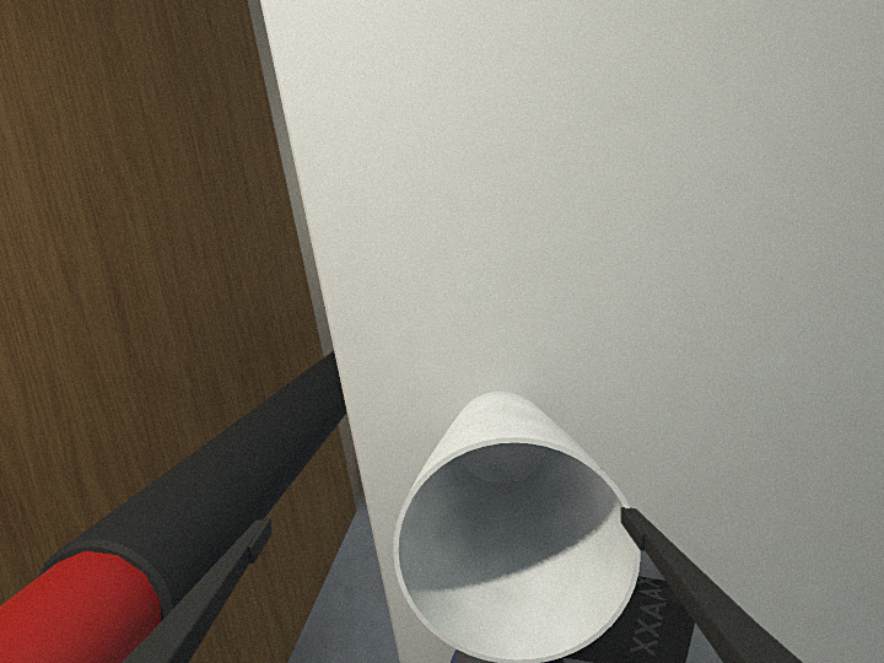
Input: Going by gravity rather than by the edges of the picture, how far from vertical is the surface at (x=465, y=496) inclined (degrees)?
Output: 9 degrees.
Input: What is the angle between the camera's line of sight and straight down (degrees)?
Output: 10 degrees.
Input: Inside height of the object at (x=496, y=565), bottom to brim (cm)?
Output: 12.0 centimetres.
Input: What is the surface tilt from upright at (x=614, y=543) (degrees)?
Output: 6 degrees.
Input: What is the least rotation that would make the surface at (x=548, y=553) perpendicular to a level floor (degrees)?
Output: 8 degrees.
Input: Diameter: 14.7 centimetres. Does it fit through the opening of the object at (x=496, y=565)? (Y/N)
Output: N.
